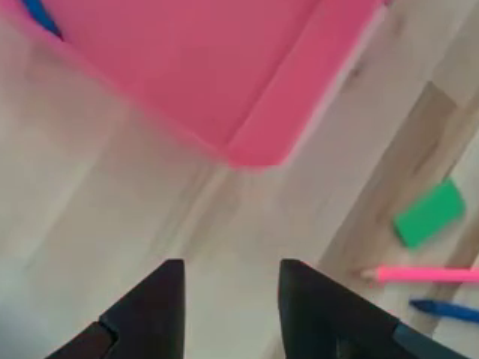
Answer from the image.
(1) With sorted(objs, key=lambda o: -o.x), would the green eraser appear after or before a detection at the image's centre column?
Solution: before
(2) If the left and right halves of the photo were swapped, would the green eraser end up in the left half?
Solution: yes
